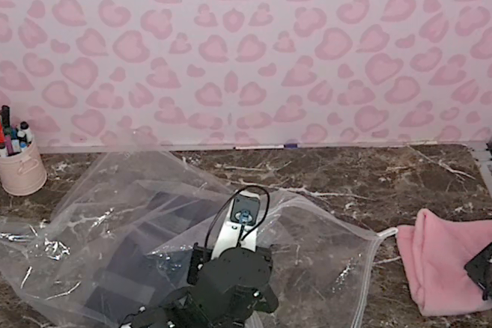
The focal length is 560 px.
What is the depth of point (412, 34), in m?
1.064
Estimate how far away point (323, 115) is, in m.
1.218
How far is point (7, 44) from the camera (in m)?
1.073
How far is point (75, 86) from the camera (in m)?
1.151
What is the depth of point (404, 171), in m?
1.198
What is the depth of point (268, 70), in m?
1.129
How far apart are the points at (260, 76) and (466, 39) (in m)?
0.395
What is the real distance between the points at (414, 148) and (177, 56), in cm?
56.6
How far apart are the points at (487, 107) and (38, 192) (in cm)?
96.7
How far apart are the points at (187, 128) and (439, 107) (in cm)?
54.2
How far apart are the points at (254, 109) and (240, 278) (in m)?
0.687
